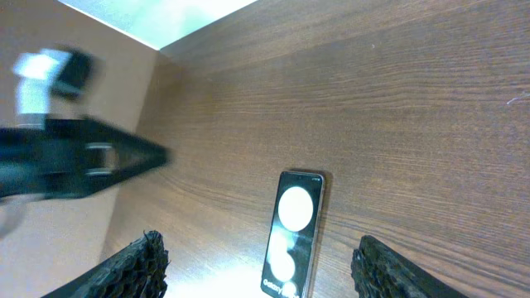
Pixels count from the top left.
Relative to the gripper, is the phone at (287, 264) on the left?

no

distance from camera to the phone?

about 33.7cm

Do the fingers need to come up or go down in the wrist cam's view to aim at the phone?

down

